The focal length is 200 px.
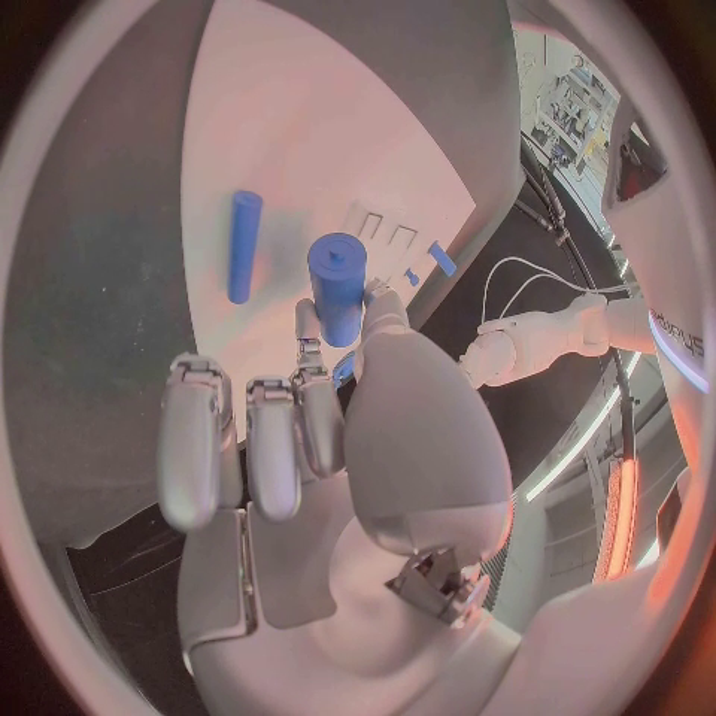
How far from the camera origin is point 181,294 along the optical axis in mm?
90

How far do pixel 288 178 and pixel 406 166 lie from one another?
0.10 m

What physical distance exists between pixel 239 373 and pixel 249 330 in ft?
0.17

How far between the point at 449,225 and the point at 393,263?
0.16m

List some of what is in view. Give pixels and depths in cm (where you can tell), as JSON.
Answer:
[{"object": "blue rod", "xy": [245, 246], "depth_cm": 8.4}, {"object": "blue cylinder", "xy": [337, 288]}]

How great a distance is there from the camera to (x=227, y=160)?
6.1 centimetres

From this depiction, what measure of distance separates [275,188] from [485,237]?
656 mm

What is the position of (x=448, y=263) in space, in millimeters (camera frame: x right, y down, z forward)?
(133, -103, 245)

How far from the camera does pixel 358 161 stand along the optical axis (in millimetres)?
104

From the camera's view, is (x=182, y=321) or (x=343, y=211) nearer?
(x=182, y=321)

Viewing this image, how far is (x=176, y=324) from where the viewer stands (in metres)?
0.10

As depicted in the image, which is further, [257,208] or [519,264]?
[519,264]

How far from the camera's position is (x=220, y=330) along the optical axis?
12.7 cm

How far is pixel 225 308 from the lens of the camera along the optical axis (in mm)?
118

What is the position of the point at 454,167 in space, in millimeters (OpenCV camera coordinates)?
(113, -166, 165)

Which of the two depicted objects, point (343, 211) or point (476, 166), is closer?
point (343, 211)

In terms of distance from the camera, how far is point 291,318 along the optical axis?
0.18 m

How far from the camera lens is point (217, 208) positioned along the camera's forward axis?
0.238 feet
